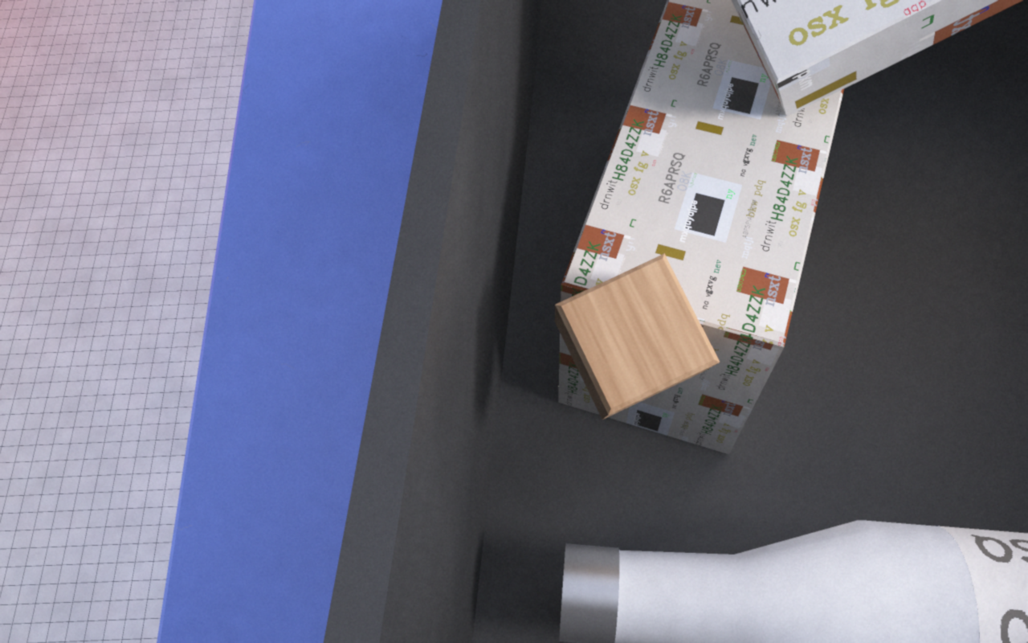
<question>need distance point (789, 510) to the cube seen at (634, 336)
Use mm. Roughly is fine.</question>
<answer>132</answer>
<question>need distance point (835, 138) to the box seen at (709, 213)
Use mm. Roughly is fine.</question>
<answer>161</answer>
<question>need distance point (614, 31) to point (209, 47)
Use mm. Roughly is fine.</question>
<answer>1019</answer>
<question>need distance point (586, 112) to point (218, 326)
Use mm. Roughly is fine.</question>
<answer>192</answer>
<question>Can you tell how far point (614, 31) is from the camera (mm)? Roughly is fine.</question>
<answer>443</answer>
